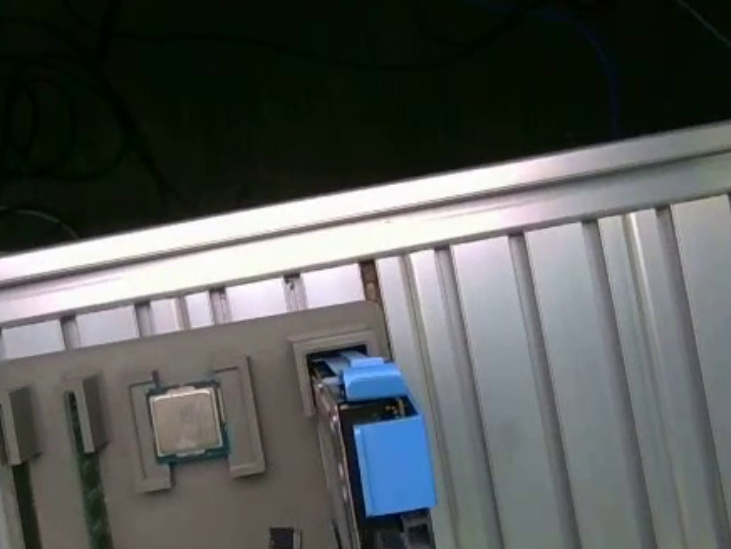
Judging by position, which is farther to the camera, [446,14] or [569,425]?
[446,14]

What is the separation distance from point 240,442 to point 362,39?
1013mm

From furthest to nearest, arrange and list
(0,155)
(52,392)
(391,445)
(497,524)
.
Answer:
1. (0,155)
2. (497,524)
3. (52,392)
4. (391,445)

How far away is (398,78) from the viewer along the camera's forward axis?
1.205 meters

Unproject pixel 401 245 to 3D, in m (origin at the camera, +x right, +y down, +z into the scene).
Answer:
(0.018, -0.015, 0.352)

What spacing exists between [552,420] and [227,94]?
968 millimetres

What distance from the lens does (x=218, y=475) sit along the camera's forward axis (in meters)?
0.328

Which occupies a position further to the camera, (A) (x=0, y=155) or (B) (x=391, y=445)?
(A) (x=0, y=155)

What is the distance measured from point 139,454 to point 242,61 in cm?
98.4

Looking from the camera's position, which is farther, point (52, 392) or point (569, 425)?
point (569, 425)

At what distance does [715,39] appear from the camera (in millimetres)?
1272

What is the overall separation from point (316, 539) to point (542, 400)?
139 mm

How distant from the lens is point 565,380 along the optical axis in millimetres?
358

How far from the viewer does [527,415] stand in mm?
355

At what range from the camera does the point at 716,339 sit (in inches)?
14.46

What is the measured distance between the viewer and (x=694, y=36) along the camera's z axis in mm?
1268

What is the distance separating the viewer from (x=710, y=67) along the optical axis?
49.98 inches

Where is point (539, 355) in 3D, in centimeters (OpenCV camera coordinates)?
(9.1, 4.3, 35.9)

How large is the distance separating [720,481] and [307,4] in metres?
1.056

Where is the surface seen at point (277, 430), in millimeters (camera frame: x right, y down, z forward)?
(-45, 79, 332)

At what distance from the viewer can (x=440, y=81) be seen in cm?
121.3

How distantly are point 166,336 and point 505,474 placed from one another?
0.191 m

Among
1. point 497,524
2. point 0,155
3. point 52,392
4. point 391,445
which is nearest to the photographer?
point 391,445
